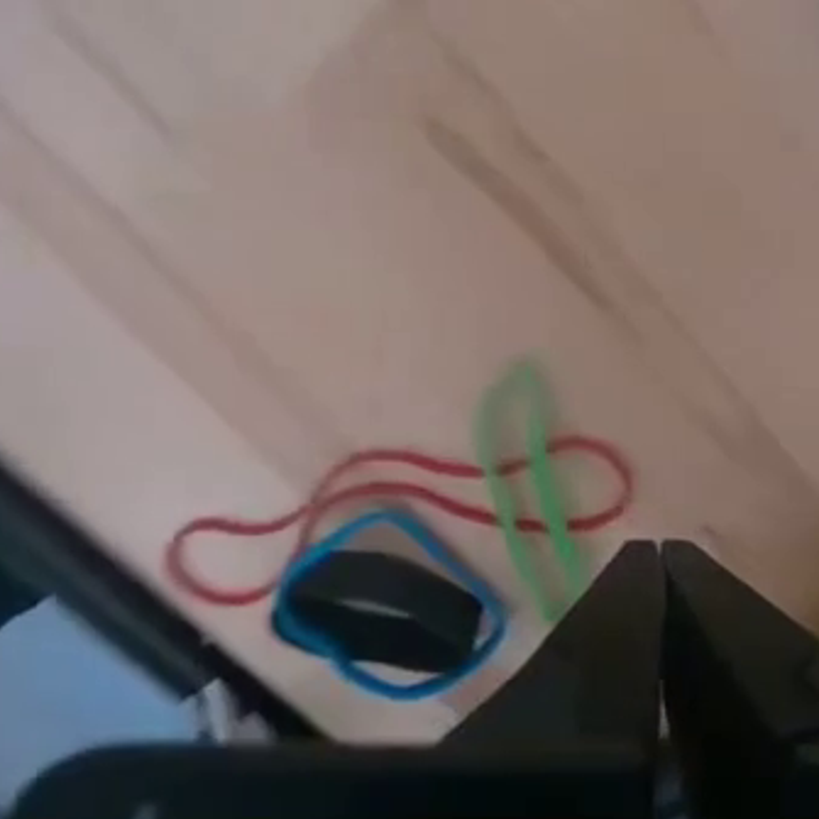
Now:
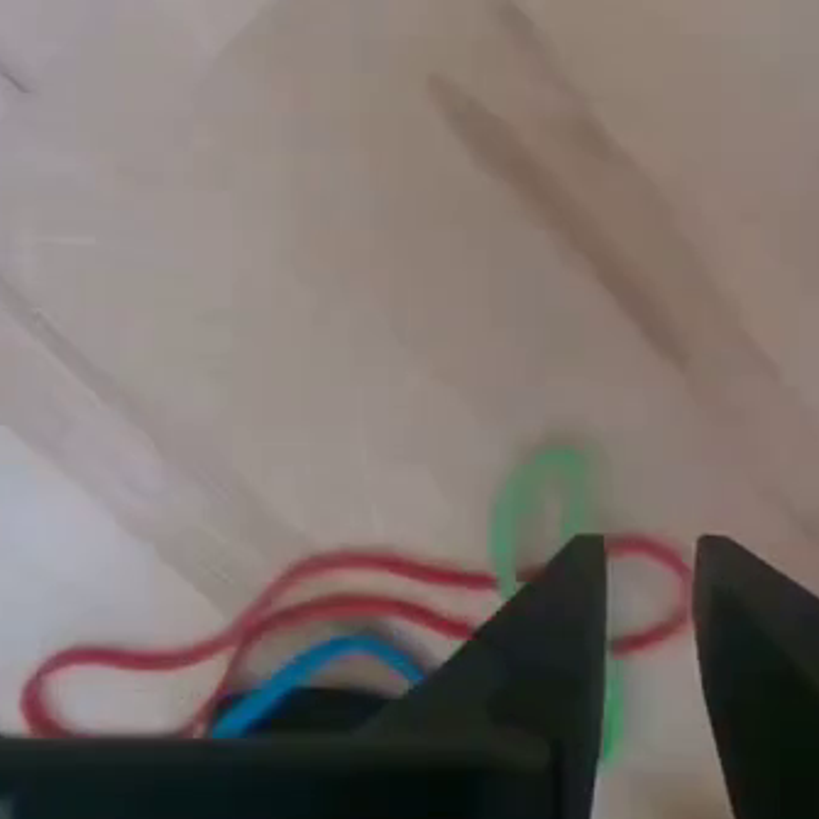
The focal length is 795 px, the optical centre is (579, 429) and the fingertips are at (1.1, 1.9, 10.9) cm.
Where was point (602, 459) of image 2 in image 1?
[552, 378]
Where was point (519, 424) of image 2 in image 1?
[492, 353]
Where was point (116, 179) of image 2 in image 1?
[228, 191]
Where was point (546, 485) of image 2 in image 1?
[514, 397]
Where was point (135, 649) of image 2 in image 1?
[240, 520]
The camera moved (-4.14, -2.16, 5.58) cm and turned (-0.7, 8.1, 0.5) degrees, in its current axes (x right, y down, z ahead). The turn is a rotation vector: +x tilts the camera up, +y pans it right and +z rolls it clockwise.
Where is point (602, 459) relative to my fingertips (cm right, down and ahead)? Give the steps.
Same point in image 1: (552, 378)
Lens distortion: small
Corrected for the turn = (552, 378) rotated by (0.7, -8.1, -0.5) degrees = (438, 368)
Shift in x = 438 - 602 = -164 px
Pixels from centre = 438 - 579 = -141 px
Depth = (focal length * move right - pixels from centre * move ahead) / shift = (795 * (-4.14) - (-141) * 5.58) / (-164) = (-3291.3 - (-786.78)) / (-164) = -2504.52 / (-164) = 15.3 cm
Right of the camera = (x - centre x) * depth / focal length = (602 - 579) * 15.3 / 795 = 0.4 cm
Down from the camera = (y - centre y) * depth / focal length = (459 - 429) * 15.3 / 795 = 0.6 cm
From the fingertips = (right, down, depth) - fingertips = (0.4, 0.6, 15.3) - (1.1, 1.9, 10.9) = (-0.7, -1.3, 4.4) cm
If I closed now, would that point be between the fingertips? no
